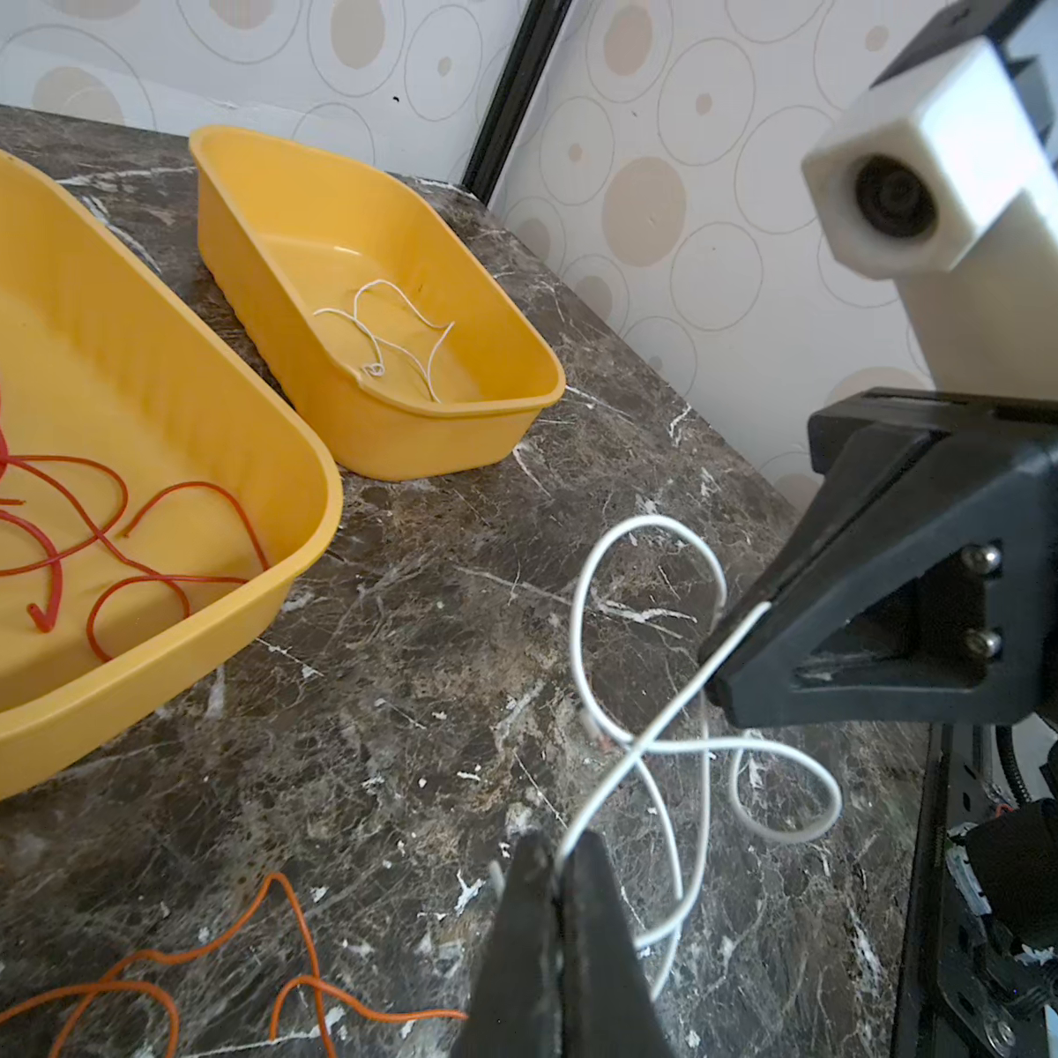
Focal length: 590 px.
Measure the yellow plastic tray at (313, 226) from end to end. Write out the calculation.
Actual span: about 24.9 cm
Edge pixels: (216, 127), (491, 462)
Span in pixels = sqrt((491 - 216)^2 + (462 - 127)^2) = 433 px
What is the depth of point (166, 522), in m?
0.25
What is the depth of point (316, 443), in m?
0.23
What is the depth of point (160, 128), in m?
0.49
